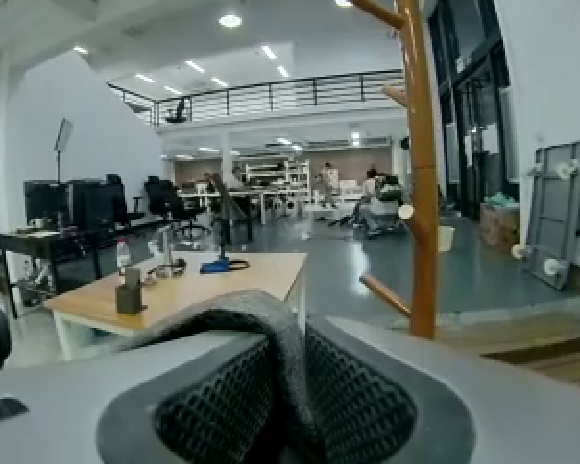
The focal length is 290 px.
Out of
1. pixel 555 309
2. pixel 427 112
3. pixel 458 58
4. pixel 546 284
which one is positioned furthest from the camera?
pixel 458 58

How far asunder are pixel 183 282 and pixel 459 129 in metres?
4.588

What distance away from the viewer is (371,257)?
308.6 cm

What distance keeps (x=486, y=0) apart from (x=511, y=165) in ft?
7.085

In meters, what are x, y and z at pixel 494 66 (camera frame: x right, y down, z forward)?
(2.564, -1.985, 2.735)

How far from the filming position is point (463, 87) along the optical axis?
3.663 m

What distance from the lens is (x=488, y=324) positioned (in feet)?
5.437

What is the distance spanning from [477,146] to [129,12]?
4515mm

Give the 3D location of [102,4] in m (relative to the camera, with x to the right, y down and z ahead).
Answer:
(-1.592, -1.811, 1.697)

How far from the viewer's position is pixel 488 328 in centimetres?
162.4

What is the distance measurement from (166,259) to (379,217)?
276.2cm

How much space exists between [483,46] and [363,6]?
13.127 ft

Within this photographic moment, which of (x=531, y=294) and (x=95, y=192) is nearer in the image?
(x=531, y=294)

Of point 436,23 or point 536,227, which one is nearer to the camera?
point 536,227

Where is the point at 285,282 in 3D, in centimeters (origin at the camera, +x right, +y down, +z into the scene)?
(-2.2, 23.4, 132.8)

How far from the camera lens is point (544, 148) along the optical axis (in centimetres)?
186.4

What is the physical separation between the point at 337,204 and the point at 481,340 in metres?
3.546

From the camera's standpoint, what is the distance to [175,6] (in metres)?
1.752

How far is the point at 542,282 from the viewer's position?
1.881 meters

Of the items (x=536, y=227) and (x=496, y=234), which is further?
(x=496, y=234)

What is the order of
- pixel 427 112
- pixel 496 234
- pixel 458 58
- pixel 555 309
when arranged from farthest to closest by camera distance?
pixel 458 58 > pixel 496 234 > pixel 555 309 > pixel 427 112

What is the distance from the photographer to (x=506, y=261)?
94.74 inches

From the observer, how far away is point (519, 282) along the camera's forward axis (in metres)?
1.964
